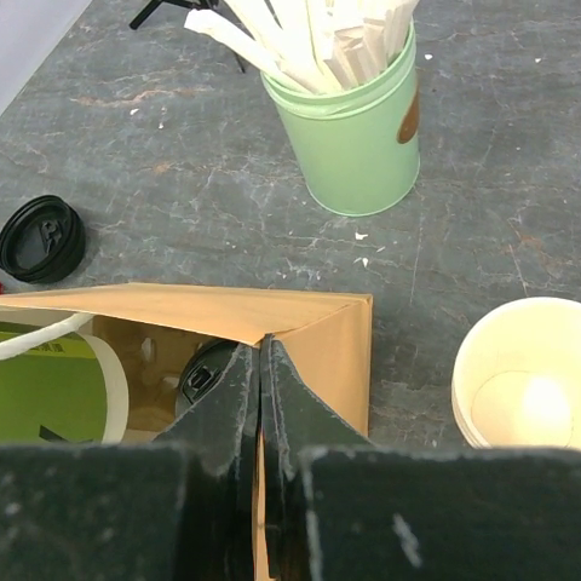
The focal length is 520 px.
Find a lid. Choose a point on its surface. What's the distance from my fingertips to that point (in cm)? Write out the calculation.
Where the fingertips would meet: pixel (261, 351), depth ≈ 15.0 cm
Lid: pixel (40, 245), depth ≈ 53.8 cm
Forward = object depth - fingertip depth = 53.8 - 15.0 = 38.8 cm
Right of the fingertips ≈ -23.2 cm
Down from the fingertips ≈ -6.5 cm
Straight-line distance = √(forward² + right² + down²) = √(38.8² + (-23.2)² + (-6.5)²) = 45.7 cm
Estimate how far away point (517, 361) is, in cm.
33.5
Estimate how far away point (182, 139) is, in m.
0.566
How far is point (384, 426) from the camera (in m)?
0.401
